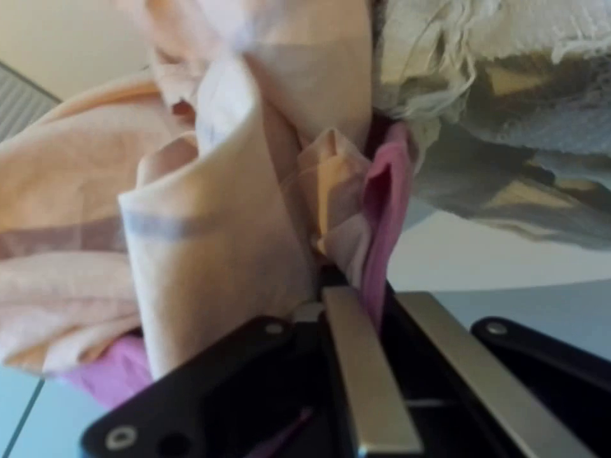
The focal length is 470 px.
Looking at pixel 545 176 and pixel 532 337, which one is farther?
pixel 545 176

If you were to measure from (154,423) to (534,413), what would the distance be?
0.067 m

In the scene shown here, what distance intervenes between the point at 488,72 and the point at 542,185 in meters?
0.107

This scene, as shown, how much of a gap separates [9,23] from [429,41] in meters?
0.266

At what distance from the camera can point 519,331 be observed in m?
0.124

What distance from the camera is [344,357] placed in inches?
3.94

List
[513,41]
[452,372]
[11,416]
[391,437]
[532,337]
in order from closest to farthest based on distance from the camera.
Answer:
[391,437], [452,372], [532,337], [513,41], [11,416]

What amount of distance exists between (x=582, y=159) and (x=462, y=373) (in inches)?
6.49

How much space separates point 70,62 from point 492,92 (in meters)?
0.263

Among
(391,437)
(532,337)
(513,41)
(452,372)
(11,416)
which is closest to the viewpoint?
(391,437)

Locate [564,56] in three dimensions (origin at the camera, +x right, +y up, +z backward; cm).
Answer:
(8.7, 5.9, -16.7)

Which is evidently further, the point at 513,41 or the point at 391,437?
the point at 513,41

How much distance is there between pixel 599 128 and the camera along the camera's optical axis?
0.635 feet

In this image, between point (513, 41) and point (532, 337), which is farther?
point (513, 41)

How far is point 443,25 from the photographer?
0.544 ft

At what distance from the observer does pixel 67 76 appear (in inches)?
12.43

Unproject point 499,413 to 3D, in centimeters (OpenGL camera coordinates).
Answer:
(3.4, -3.3, -8.5)

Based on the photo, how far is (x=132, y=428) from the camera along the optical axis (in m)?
0.080

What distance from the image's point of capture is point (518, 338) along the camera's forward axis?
12.1 centimetres

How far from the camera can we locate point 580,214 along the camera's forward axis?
0.261 metres

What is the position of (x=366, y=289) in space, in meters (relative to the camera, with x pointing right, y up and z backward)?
(0.017, -0.017, -0.135)

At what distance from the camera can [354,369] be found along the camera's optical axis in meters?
0.096

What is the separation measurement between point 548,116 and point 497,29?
0.053 m
